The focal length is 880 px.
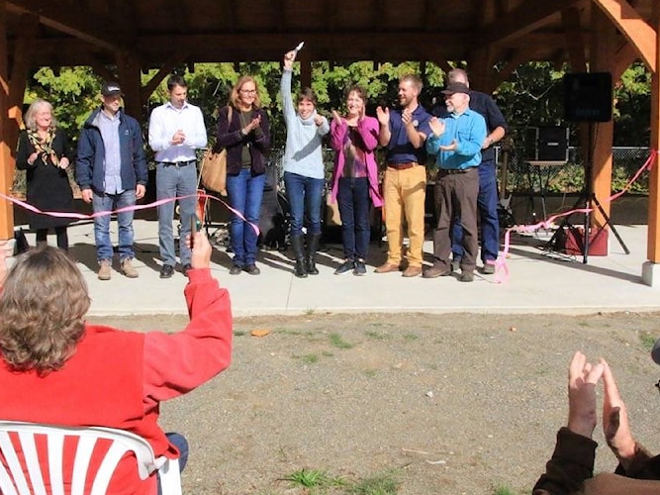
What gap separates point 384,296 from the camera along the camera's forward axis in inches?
265

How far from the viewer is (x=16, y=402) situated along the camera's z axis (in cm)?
214

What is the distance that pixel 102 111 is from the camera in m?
7.23

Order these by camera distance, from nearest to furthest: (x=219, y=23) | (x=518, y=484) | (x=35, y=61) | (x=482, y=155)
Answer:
1. (x=518, y=484)
2. (x=482, y=155)
3. (x=219, y=23)
4. (x=35, y=61)

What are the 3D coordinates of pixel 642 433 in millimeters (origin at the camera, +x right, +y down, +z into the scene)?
(1457, 867, 4206)

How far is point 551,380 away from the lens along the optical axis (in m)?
4.86

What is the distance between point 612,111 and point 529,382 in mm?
4407

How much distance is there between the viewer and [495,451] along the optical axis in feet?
12.8

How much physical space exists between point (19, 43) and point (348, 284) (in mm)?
5518

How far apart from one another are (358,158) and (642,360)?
3051 millimetres

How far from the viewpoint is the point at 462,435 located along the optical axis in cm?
410

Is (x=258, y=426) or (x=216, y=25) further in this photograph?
(x=216, y=25)

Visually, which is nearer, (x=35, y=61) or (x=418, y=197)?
(x=418, y=197)

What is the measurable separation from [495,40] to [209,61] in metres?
4.97

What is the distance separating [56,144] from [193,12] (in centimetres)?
616

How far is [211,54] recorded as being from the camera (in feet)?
48.2

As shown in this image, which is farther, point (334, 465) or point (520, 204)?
point (520, 204)

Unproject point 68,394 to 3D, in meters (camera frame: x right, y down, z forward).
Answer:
(-0.64, 0.36, 2.14)

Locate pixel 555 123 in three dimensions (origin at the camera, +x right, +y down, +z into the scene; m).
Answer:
(5.98, -3.30, 23.93)

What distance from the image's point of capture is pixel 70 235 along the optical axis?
1043 cm

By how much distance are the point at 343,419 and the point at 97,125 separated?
3947mm

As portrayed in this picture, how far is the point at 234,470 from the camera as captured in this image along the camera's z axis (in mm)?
3653

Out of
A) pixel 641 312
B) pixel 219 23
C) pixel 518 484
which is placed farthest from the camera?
pixel 219 23
